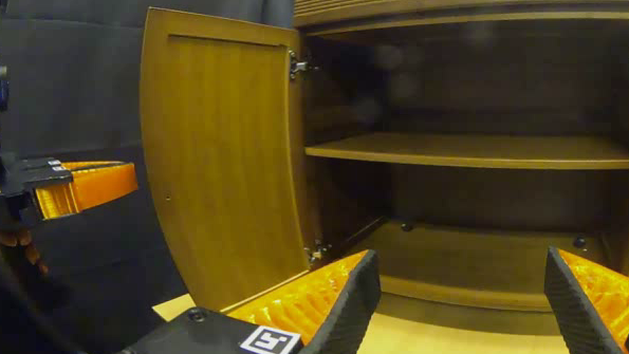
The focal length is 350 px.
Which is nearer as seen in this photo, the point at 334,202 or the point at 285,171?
the point at 285,171

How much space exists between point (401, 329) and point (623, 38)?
0.706m

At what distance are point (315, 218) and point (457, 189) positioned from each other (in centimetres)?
36.5

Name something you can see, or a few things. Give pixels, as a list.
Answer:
- bare inner shelf (475, 151)

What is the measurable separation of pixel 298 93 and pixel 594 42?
1.854 feet

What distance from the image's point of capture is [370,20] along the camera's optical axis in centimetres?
44.4

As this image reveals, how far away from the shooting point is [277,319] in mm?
108

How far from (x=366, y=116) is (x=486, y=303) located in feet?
1.612

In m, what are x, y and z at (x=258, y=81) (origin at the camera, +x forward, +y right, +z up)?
(0.508, -0.094, 0.157)

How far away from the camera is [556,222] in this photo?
2.163 ft

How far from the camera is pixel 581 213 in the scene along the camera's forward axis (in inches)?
24.07

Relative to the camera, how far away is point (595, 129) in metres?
0.517

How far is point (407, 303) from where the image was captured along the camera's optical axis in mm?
661

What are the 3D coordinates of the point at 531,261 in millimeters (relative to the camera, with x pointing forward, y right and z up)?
(562, 404, -214)

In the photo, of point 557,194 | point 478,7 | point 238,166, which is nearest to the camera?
point 478,7

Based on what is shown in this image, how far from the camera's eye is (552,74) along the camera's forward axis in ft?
1.772

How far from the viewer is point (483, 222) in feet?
2.502

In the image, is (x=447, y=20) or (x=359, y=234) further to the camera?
(x=359, y=234)
